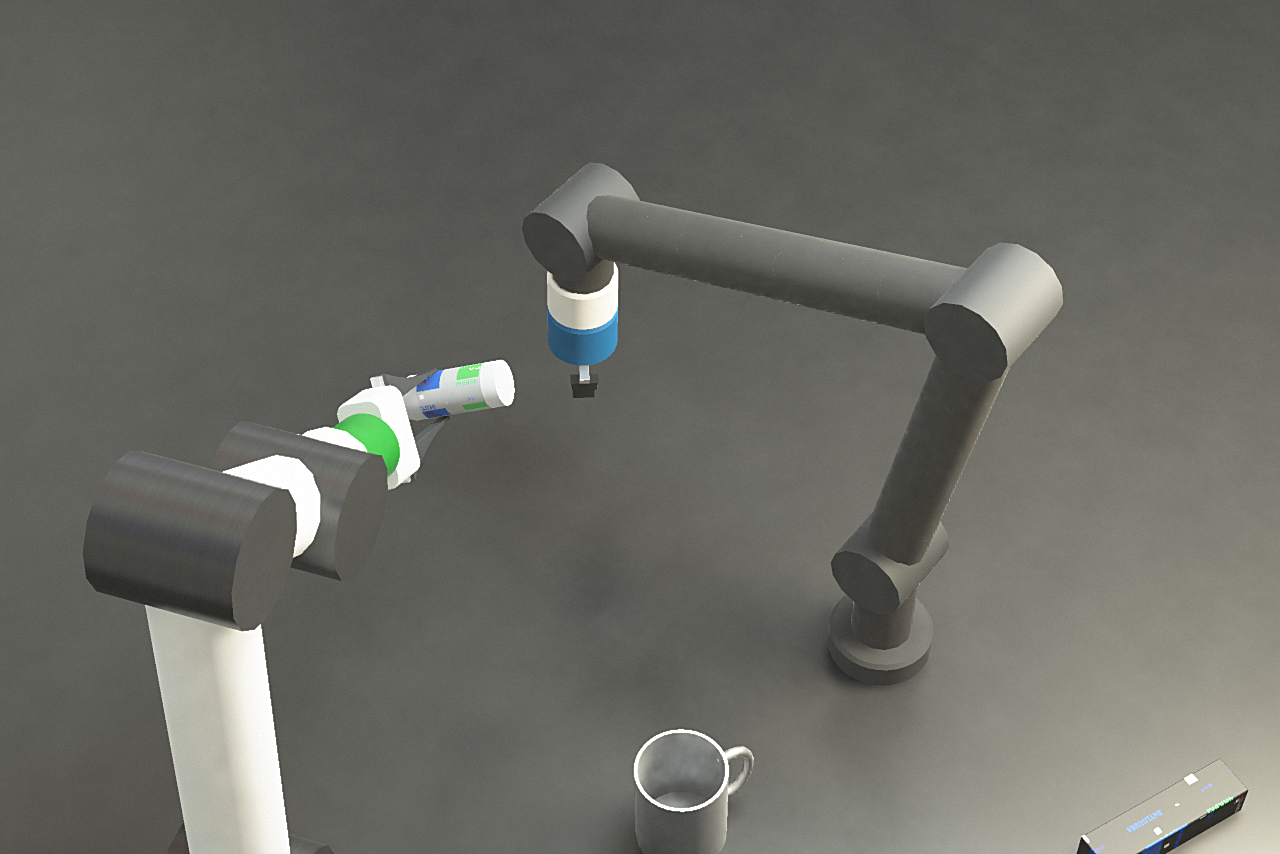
[request] What's the distance from my viewpoint to the bottle at pixel (461, 391), in meters? No need to be exact.
[reply] 2.1 m.
[request] What's the distance from my viewpoint to pixel (1167, 833), in meters? No need to be exact.
[reply] 2.1 m.
[request] What's the distance from my viewpoint to the mug at pixel (684, 784), in meters? No need to be exact.
[reply] 2.1 m.
[request] What's the distance from my viewpoint to pixel (1053, 432), in meters? No need to be exact.
[reply] 2.4 m.
